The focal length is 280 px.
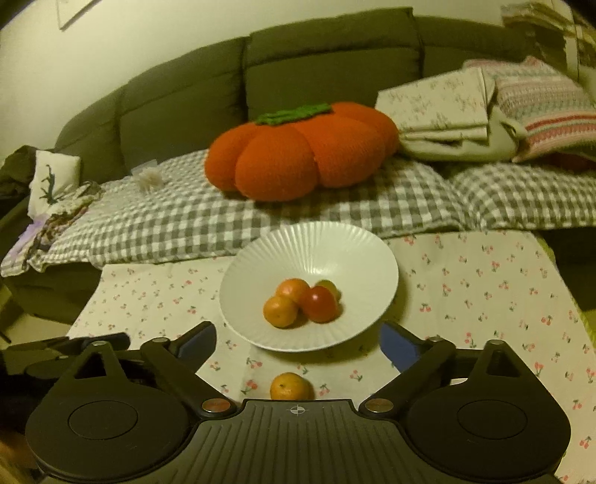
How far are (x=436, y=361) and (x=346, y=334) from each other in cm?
18.1

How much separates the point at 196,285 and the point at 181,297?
30mm

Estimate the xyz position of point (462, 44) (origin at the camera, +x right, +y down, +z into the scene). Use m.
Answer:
(0.533, -0.696, 0.585)

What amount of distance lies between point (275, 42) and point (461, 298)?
0.925 meters

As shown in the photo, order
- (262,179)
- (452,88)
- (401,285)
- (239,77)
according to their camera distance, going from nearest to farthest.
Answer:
(401,285)
(262,179)
(452,88)
(239,77)

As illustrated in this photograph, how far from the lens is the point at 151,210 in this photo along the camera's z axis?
0.503 m

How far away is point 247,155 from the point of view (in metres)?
0.399

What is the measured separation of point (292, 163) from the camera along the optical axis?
379 millimetres

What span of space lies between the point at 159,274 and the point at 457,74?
0.767 m

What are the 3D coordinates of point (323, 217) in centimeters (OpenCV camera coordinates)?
(3.7, -5.9, 41.6)

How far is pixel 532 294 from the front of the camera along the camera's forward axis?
0.252 meters

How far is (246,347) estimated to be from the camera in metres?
0.302

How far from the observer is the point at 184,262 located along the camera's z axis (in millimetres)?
455

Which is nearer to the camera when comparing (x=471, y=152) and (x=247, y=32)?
(x=471, y=152)

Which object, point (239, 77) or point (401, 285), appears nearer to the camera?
point (401, 285)

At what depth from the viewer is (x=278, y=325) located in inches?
11.25

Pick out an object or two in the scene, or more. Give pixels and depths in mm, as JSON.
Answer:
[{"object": "big orange pumpkin cushion", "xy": [298, 156], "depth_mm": 379}, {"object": "loose orange", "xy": [289, 387], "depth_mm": 230}, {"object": "green fruit", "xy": [328, 286], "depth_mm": 318}, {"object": "red fruit", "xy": [319, 303], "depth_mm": 284}, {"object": "white ribbed plate", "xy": [309, 235], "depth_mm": 394}]

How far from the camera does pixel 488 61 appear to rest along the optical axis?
466 millimetres
